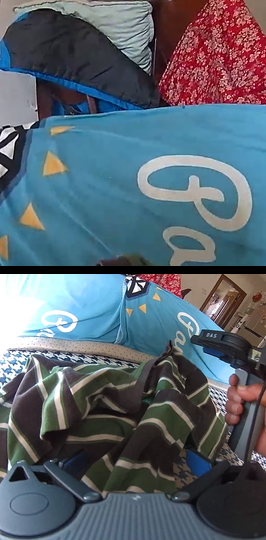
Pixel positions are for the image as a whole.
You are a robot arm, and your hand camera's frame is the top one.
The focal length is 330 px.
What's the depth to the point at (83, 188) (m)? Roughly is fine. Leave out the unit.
0.24
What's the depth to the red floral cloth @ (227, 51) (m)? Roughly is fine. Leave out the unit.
0.99
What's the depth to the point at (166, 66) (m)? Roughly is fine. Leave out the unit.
1.12
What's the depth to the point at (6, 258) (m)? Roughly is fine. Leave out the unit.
0.24
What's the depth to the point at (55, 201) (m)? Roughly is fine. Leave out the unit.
0.24
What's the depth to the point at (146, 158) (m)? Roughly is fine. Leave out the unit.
0.25
